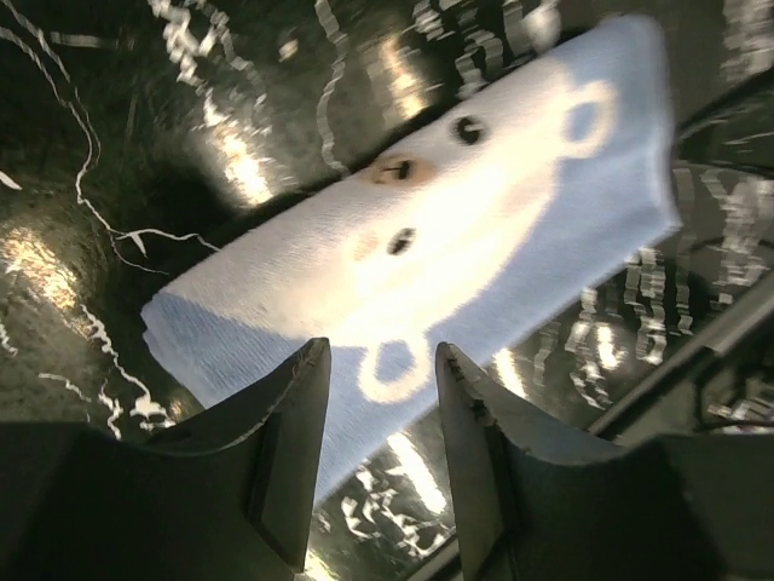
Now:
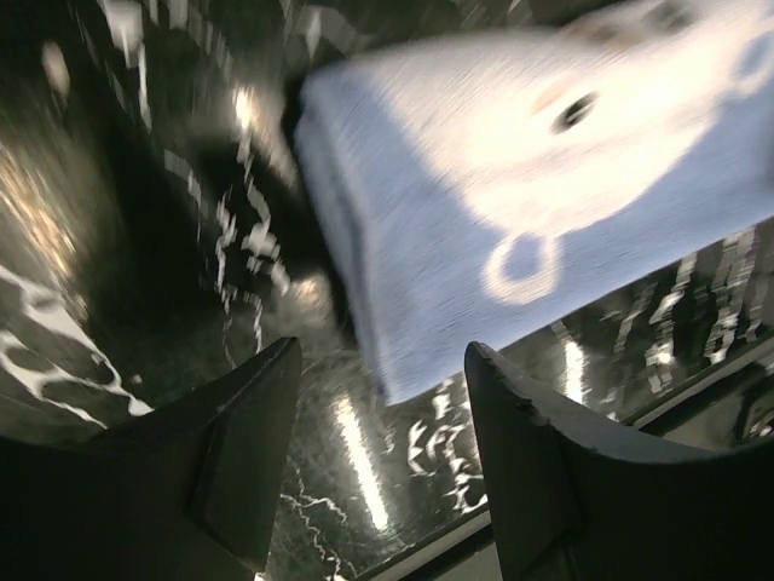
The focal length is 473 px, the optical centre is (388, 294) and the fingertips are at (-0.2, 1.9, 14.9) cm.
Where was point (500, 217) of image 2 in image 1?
[356, 341]
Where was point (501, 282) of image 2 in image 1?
[376, 387]
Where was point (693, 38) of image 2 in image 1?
[500, 136]
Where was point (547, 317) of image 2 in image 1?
[433, 399]
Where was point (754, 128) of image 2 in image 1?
[607, 177]
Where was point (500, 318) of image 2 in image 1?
[384, 416]
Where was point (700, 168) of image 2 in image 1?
[557, 230]
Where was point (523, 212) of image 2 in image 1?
[377, 329]
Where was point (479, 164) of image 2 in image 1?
[322, 313]
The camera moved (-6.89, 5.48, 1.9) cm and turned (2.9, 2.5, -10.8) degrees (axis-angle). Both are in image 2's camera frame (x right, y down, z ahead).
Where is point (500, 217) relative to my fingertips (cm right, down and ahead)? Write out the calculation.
Same point in image 1: (356, 341)
Lens distortion: small
Without the rotation = (356, 341) rotated by (-2.9, -2.5, 10.8) degrees = (324, 357)
Parallax in x = 324 - 500 = -176 px
Pixels from centre = 324 - 388 = -64 px
Depth = (focal length · move right - pixels from centre · move ahead) / parallax = (473 · (-6.89) - (-64) · 1.9) / (-176) = (-3258.97 - (-121.6)) / (-176) = -3137.37 / (-176) = 17.8 cm
Right of the camera = (x - centre x) · depth / focal length = (500 - 388) · 17.8 / 473 = 4.2 cm
Down from the camera = (y - centre y) · depth / focal length = (217 - 294) · 17.8 / 473 = -2.9 cm
From the fingertips = (right, down, depth) - fingertips = (4.2, -2.9, 17.8) - (-0.2, 1.9, 14.9) = (4.4, -4.8, 2.9) cm
Would closing now pinch that exact spot? no
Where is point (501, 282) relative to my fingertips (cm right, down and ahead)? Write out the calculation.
Same point in image 1: (376, 387)
Lens distortion: small
Without the rotation = (376, 387) rotated by (-2.9, -2.5, 10.8) degrees = (335, 406)
Parallax in x = 335 - 501 = -166 px
Pixels from centre = 335 - 388 = -53 px
Depth = (focal length · move right - pixels from centre · move ahead) / parallax = (473 · (-6.89) - (-53) · 1.9) / (-166) = (-3258.97 - (-100.7)) / (-166) = -3158.27 / (-166) = 19.0 cm
Right of the camera = (x - centre x) · depth / focal length = (501 - 388) · 19.0 / 473 = 4.5 cm
Down from the camera = (y - centre y) · depth / focal length = (282 - 294) · 19.0 / 473 = -0.5 cm
From the fingertips = (right, down, depth) - fingertips = (4.5, -0.5, 19.0) - (-0.2, 1.9, 14.9) = (4.7, -2.4, 4.1) cm
Would closing now pinch that exact spot? no
